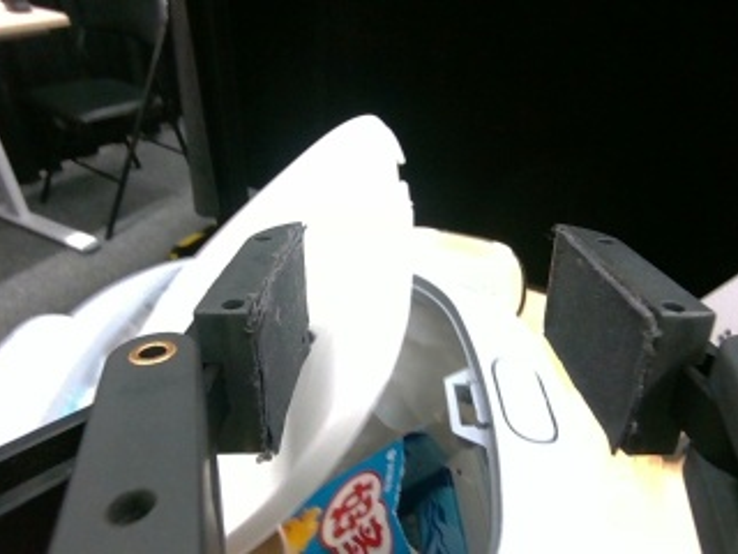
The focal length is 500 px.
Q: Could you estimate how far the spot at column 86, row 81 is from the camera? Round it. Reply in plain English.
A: Approximately 2.0 metres.
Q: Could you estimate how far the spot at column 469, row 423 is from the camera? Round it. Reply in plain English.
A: Approximately 0.2 metres.
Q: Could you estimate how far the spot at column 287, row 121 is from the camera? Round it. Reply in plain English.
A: Approximately 1.3 metres.
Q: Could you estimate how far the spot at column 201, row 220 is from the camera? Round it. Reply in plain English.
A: Approximately 2.0 metres.
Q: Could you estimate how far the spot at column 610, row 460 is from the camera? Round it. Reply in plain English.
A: Approximately 0.5 metres.
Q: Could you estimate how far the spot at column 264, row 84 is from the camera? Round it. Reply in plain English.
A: Approximately 1.3 metres.
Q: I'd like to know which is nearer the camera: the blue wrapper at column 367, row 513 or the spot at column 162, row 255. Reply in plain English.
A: Should be the blue wrapper at column 367, row 513.
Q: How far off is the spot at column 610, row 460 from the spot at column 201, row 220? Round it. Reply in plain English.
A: Straight line: 1.8 metres.
